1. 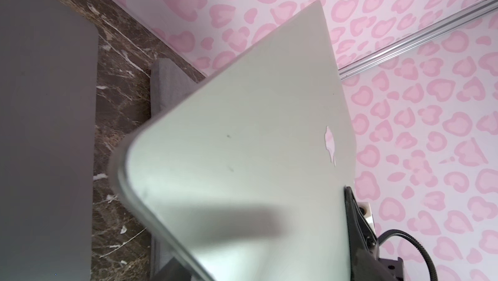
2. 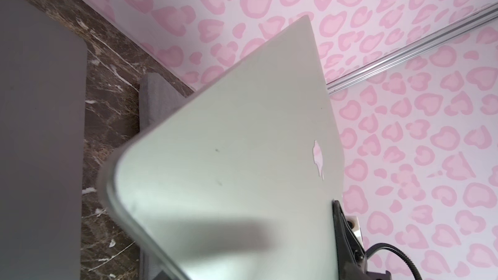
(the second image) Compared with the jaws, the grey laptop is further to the left in the image.
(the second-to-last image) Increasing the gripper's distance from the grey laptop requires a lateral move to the right.
